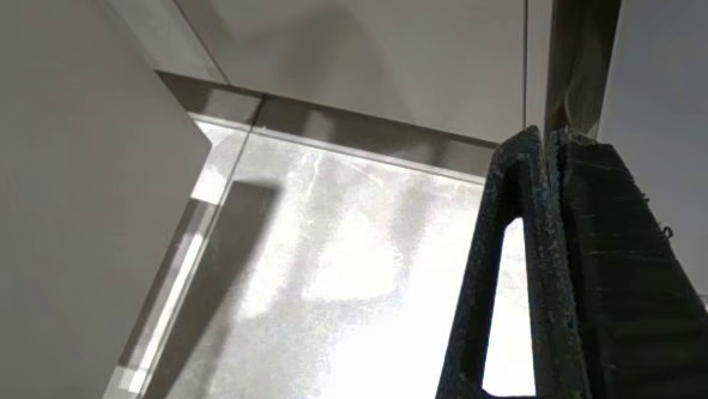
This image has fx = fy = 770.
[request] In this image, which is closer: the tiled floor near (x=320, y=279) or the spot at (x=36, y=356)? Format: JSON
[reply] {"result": "spot at (x=36, y=356)"}
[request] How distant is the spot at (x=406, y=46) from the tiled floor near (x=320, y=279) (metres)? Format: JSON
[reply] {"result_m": 0.294}
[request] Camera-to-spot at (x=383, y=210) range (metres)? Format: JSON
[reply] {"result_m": 0.842}
